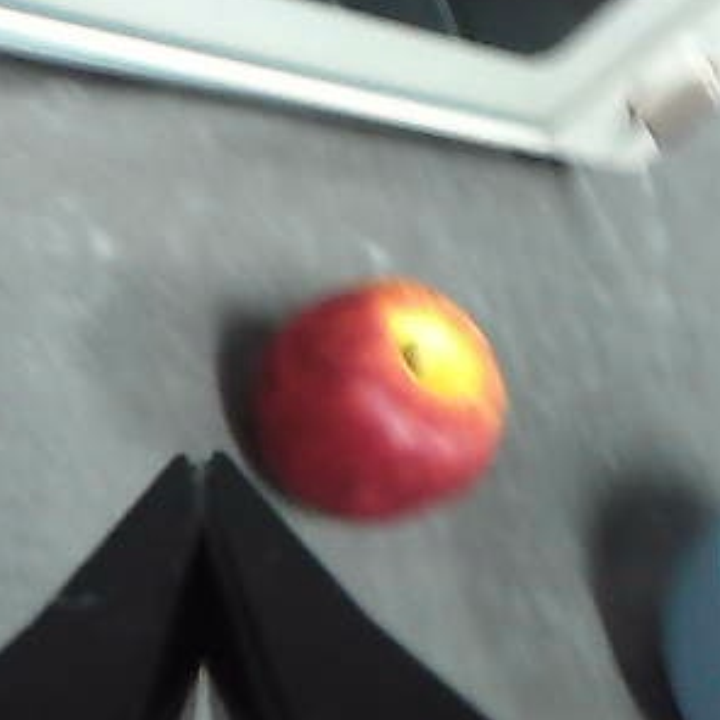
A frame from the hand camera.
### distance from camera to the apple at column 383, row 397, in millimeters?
Approx. 314 mm.

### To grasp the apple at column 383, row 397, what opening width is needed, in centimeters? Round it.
Approx. 8 cm.

